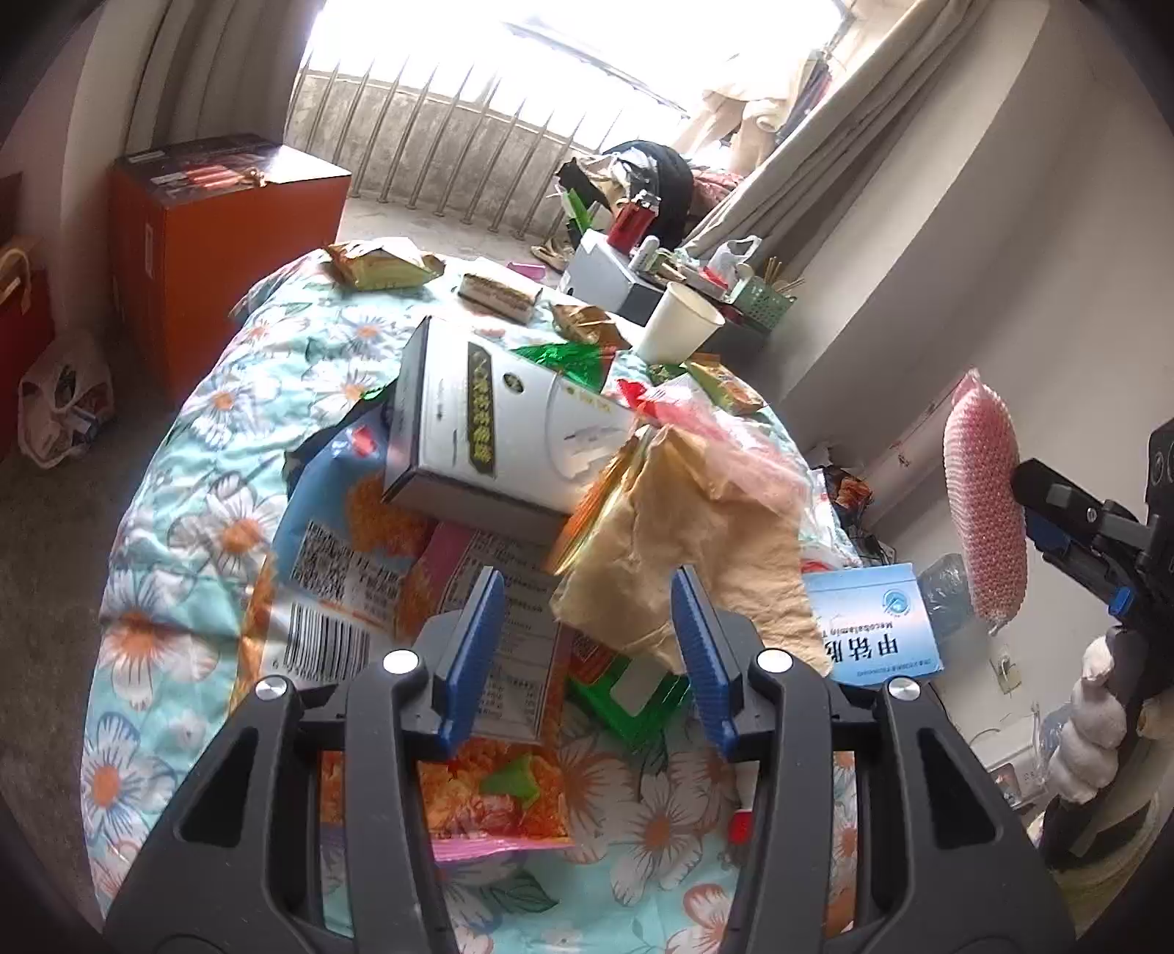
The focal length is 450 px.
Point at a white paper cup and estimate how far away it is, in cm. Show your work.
Location: (682, 319)
Opposite edges: (651, 315), (701, 343)
Size in the image = √((701 − 651)² + (343 − 315)²) = 57 px
Real size ≈ 6.0 cm
Distance from the camera = focal length × real size / size in the image = 450 × 6.0 / 57 = 47.4 cm
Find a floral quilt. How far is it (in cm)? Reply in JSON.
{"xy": [679, 803], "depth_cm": 17.8}
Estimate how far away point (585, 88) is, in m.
1.59
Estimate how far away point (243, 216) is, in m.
0.52
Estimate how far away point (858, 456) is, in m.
1.70
